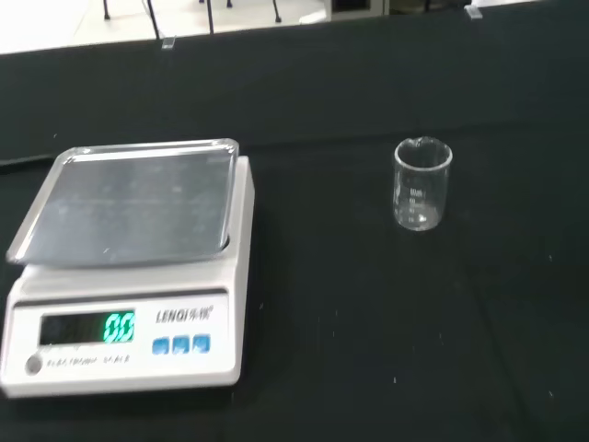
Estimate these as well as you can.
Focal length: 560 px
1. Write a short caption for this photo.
Electronic scale and empty beaker on black cloth
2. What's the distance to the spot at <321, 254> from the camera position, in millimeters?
551 mm.
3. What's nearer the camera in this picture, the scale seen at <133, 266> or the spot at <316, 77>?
The scale seen at <133, 266>.
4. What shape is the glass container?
Cylindrical with a spout
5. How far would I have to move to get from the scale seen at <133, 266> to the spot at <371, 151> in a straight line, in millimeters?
325 mm.
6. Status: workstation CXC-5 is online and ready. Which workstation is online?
Workstation CXC-5 is online.
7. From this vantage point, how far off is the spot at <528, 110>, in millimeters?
711 mm.
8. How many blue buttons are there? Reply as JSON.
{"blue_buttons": 3}
